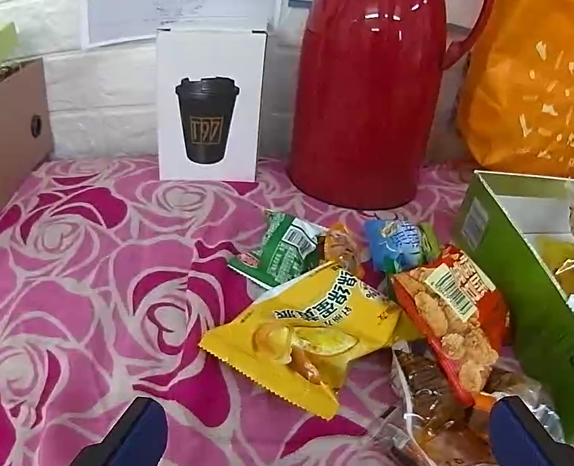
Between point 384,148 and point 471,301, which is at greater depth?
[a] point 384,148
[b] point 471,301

[a] point 384,148

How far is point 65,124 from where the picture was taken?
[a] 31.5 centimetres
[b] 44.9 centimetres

[b] 44.9 centimetres

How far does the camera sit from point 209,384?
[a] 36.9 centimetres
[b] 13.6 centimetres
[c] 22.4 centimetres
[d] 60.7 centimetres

[c] 22.4 centimetres

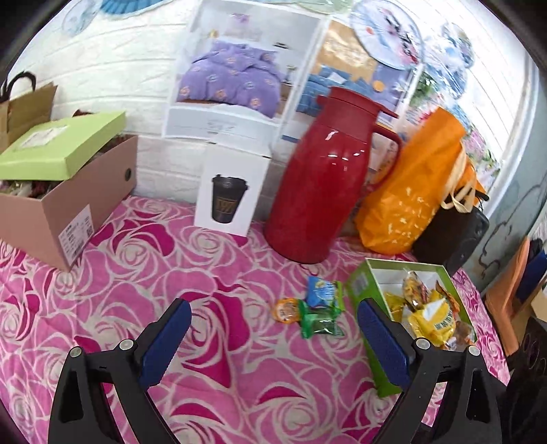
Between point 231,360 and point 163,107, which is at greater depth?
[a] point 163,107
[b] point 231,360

[a] point 163,107

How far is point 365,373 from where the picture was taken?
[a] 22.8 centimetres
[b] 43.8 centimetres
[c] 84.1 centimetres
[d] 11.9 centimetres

[a] 22.8 centimetres

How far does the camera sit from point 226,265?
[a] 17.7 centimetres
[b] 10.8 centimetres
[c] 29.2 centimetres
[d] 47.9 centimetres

[c] 29.2 centimetres

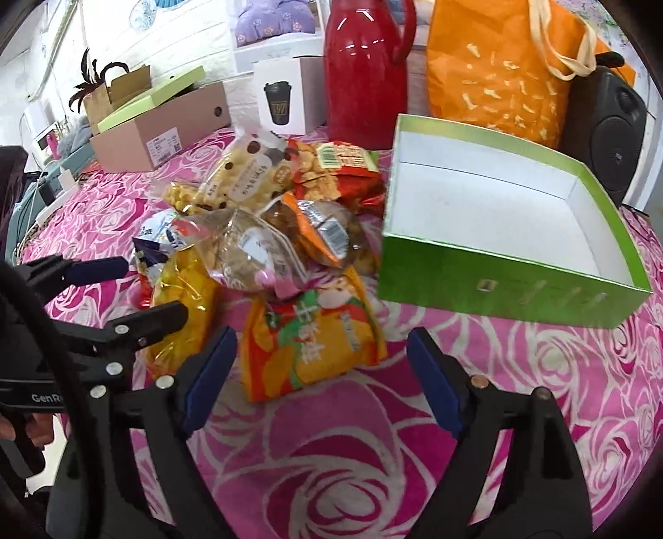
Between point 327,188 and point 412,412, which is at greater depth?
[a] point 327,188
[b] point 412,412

[a] point 327,188

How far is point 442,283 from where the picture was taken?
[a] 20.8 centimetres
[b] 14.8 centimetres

[b] 14.8 centimetres

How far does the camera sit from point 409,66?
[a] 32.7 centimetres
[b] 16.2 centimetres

[a] 32.7 centimetres

